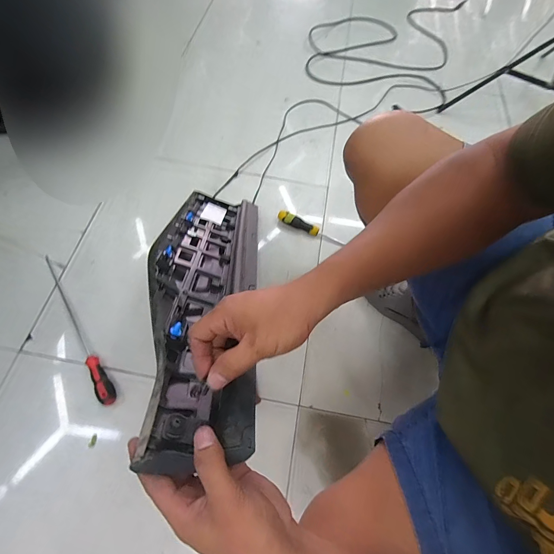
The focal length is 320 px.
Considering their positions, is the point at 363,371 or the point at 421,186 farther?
the point at 363,371

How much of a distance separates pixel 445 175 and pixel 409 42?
55.15 inches

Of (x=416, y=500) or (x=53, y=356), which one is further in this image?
(x=53, y=356)

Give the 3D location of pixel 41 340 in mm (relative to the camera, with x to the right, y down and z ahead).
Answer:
(-514, 139, 690)

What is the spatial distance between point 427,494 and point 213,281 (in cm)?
39.2

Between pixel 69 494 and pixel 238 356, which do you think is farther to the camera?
pixel 69 494

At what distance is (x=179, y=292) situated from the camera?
46.6 centimetres

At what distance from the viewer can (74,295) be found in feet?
2.39

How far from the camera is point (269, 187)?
937 mm

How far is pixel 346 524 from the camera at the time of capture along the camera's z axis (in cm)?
30.8

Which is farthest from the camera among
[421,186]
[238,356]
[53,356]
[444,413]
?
[53,356]

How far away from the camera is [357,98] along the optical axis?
3.921 ft

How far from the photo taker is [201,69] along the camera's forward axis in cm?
125.2

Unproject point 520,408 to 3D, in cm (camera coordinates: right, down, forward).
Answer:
(20.7, 11.2, 27.2)

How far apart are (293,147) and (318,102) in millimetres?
240

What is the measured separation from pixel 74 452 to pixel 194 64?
1335 mm

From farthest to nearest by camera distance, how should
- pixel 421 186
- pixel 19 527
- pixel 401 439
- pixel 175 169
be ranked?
1. pixel 175 169
2. pixel 19 527
3. pixel 401 439
4. pixel 421 186

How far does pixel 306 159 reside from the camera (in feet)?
3.30

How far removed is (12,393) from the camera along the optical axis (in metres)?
0.65

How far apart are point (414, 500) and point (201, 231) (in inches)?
22.30

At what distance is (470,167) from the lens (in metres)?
0.28

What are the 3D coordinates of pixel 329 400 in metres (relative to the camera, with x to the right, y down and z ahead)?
(0.109, 0.261, 0.670)

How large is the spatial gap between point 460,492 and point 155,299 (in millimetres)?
411
